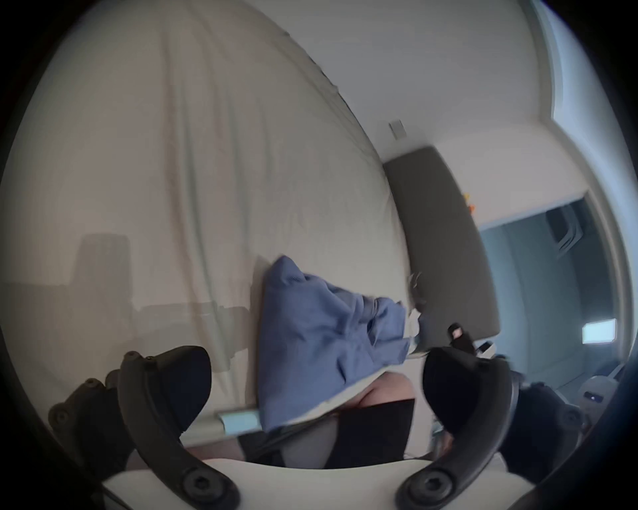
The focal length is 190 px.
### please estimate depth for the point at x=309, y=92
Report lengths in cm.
47.2 cm

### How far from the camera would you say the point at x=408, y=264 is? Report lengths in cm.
107.2 cm

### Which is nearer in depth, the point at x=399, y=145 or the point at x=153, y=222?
the point at x=153, y=222

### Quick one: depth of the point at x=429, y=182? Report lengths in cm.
116.4 cm

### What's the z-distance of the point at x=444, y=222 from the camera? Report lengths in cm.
102.0 cm

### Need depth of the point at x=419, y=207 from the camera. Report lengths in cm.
115.7 cm

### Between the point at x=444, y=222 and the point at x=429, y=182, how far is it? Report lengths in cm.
35.5 cm

